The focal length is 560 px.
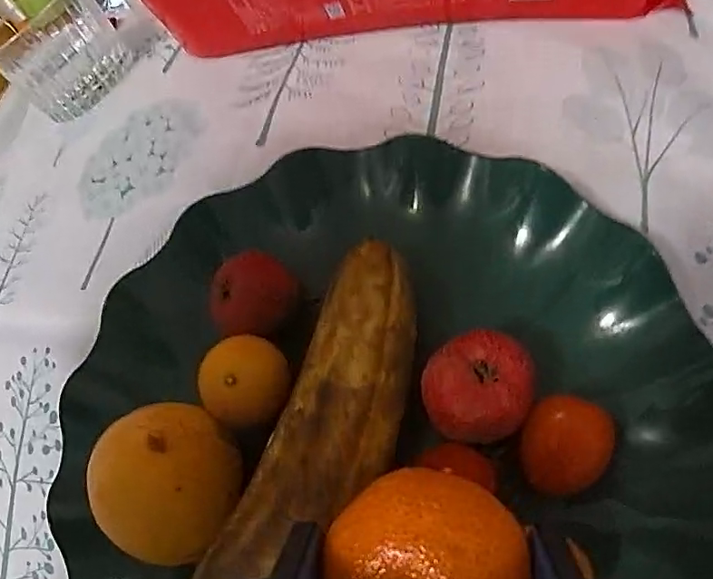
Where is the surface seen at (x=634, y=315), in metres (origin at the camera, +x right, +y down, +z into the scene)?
(0.087, 0.006, 0.160)

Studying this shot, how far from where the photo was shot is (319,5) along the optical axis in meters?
0.270

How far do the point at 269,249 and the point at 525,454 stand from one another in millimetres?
126

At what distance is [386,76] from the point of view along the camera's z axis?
0.878 feet

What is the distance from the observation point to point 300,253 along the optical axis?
0.216 m

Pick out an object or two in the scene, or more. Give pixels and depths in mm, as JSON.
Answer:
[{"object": "browned banana", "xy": [333, 403], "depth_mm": 154}, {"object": "small yellow citrus", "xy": [242, 381], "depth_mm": 170}, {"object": "dark green scalloped plate", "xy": [605, 276], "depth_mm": 168}, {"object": "large bright orange", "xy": [428, 575], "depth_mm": 91}]

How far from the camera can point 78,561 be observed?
0.176 metres

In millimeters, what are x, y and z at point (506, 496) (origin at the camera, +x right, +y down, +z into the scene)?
(46, 63, 157)

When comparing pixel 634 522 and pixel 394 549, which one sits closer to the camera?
pixel 394 549

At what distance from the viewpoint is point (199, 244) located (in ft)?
0.726

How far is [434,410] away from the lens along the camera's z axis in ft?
0.511

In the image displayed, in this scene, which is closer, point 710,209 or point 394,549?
point 394,549

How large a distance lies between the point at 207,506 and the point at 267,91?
8.62 inches

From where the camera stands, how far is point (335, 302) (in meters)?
0.174

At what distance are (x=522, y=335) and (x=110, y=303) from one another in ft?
0.536

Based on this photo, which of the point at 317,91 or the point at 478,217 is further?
the point at 317,91

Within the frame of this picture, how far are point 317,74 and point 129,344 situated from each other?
16.8 cm

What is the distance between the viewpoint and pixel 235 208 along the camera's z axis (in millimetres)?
221
